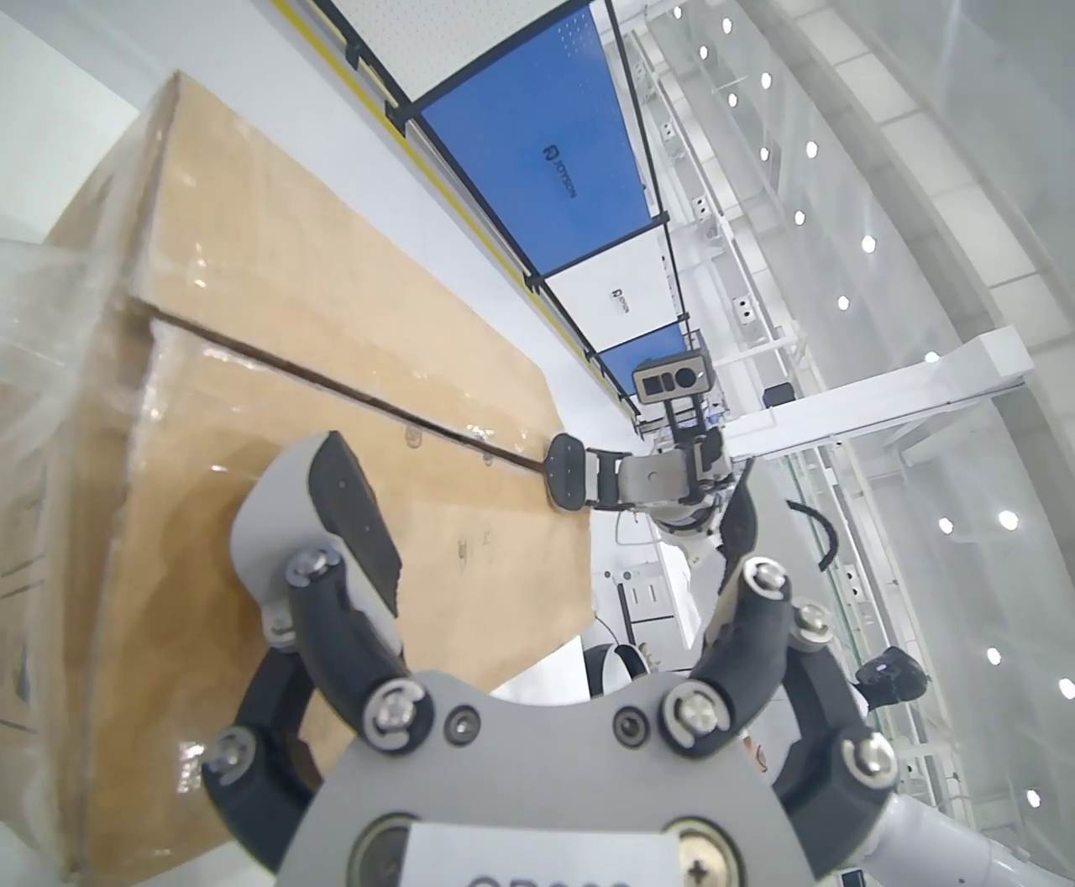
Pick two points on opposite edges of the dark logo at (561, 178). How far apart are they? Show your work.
Real span ~ 34.6 cm
Opposite edges: (548, 145), (570, 198)
Span in pixels = sqrt((570 - 548)**2 + (198 - 145)**2) = 57 px
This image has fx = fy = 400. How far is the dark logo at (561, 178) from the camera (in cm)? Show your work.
Distance from the camera = focal length * real span / span in pixels = 400 * 34.6 / 57 = 242.8 cm
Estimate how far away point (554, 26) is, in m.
1.71
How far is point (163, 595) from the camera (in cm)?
8.8
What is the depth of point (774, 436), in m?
5.39
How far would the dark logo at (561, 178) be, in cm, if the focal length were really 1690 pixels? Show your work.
Distance from the camera = focal length * real span / span in pixels = 1690 * 34.6 / 57 = 1025.9 cm
